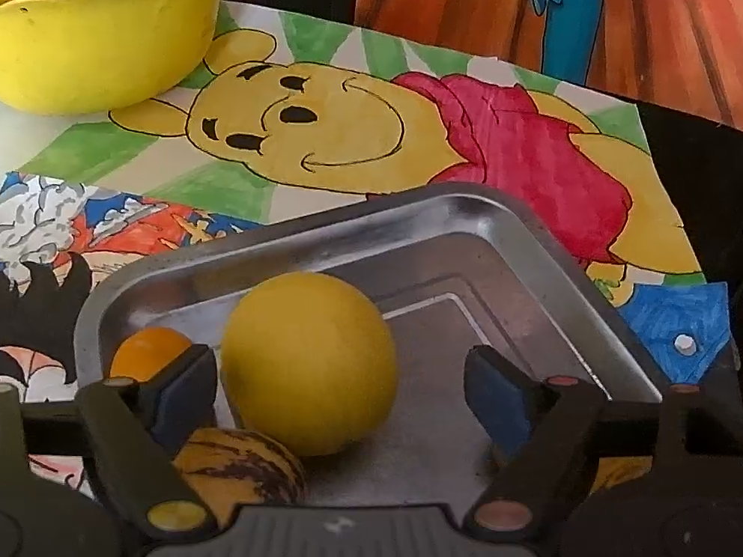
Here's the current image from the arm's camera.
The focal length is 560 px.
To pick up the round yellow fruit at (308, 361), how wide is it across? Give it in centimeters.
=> 5.1 centimeters
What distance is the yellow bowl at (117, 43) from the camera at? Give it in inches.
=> 10.9 inches
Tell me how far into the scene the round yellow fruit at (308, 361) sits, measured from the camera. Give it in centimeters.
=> 14.4 centimeters
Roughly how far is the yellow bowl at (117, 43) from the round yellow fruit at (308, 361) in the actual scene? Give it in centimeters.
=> 22.0 centimeters
